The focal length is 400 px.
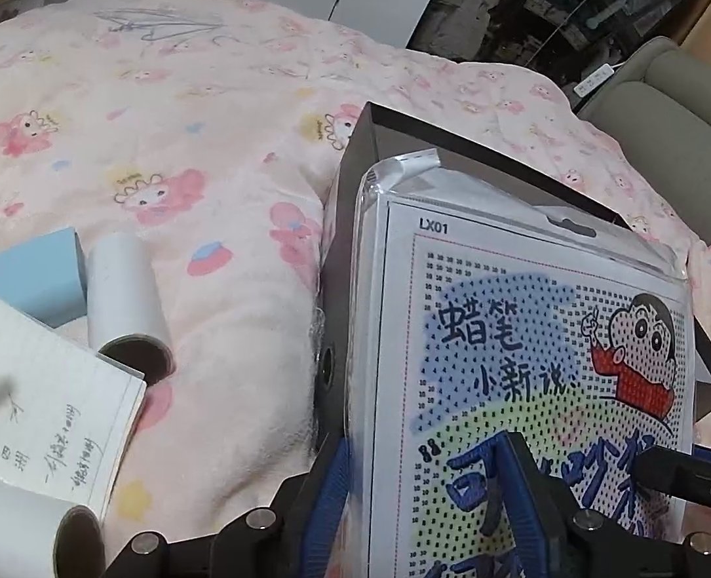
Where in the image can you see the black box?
(351, 206)

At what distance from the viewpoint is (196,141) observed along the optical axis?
1.120ft

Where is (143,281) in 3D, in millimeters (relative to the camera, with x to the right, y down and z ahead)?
(-113, -7, 194)

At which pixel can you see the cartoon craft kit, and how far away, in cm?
(529,405), 11.4 cm

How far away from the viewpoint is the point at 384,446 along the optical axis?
102 millimetres

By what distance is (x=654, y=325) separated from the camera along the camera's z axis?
134 millimetres

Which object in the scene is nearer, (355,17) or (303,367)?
(303,367)

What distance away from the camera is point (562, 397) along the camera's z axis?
0.117 meters

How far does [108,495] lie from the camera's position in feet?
0.396

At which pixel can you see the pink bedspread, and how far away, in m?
(128, 174), 0.294 m

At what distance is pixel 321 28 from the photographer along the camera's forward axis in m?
0.863

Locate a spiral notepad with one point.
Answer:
[28, 411]

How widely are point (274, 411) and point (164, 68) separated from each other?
55.1cm

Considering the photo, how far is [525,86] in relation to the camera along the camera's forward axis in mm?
924

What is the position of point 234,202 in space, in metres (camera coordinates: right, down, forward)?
(-0.091, -0.066, 0.288)

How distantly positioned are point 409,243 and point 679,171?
1134 mm

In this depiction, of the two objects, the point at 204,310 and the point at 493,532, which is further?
the point at 204,310

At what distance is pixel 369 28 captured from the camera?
157.4 cm

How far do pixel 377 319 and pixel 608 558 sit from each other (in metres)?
0.082

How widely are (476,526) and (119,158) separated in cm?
37.3

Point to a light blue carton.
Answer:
(23, 287)

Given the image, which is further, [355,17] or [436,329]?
[355,17]
